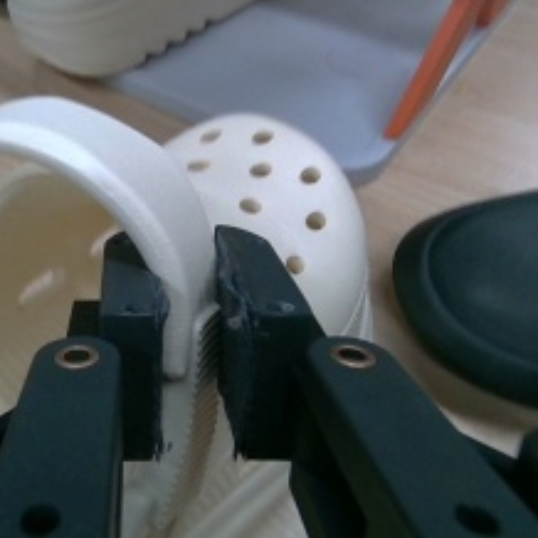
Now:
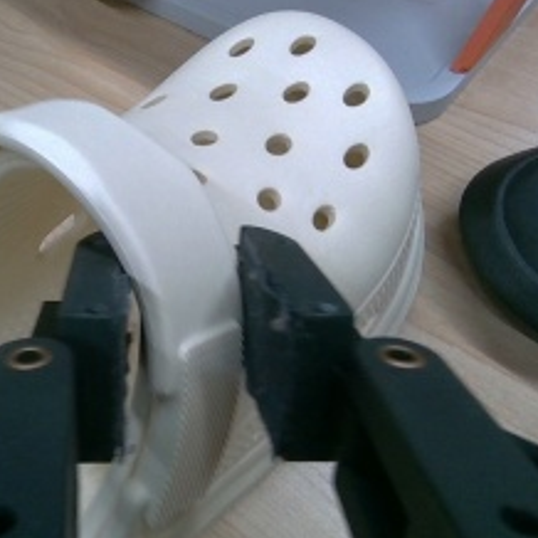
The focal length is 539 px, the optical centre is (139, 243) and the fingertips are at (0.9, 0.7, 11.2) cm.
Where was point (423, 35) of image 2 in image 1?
[357, 107]
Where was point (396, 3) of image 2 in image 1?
[332, 78]
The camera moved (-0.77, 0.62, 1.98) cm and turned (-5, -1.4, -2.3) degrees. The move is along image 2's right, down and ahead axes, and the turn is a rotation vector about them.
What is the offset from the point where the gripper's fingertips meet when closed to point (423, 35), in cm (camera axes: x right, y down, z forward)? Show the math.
Same point in image 1: (357, 107)
Lens distortion: small
With the camera's turn undone = (357, 107) rotated by (5, 1.4, 2.3) degrees = (385, 64)
Shift in x = 385 − 423 = -38 px
Pixels from centre = 385 − 139 = 246 px
Depth = (focal length × move right − pixels from centre × move ahead) ÷ shift = (539 × (-0.77) − 246 × 1.98) ÷ (-38) = (-415.03 − 487.08) ÷ (-38) = -902.11 ÷ (-38) = 23.7 cm
Right of the camera ≈ 12.6 cm
Down from the camera ≈ -9.3 cm
Offset = (right, down, depth) − fingertips = (12.6, -9.3, 23.7) − (0.9, 0.7, 11.2) = (11.7, -10.0, 12.5) cm
Is that point where the fingertips would close? no
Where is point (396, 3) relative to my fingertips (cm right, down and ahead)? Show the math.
Same point in image 1: (332, 78)
Lens distortion: small
With the camera's turn undone = (332, 78) rotated by (5, 1.4, 2.3) degrees = (361, 32)
Shift in x = 361 − 396 = -35 px
Pixels from centre = 361 − 139 = 222 px
Depth = (focal length × move right − pixels from centre × move ahead) ÷ shift = (539 × (-0.77) − 222 × 1.98) ÷ (-35) = (-415.03 − 439.56) ÷ (-35) = -854.59 ÷ (-35) = 24.4 cm
Right of the camera ≈ 11.7 cm
Down from the camera ≈ -11.0 cm
Offset = (right, down, depth) − fingertips = (11.7, -11.0, 24.4) − (0.9, 0.7, 11.2) = (10.8, -11.7, 13.2) cm
Is that point where the fingertips would close? no
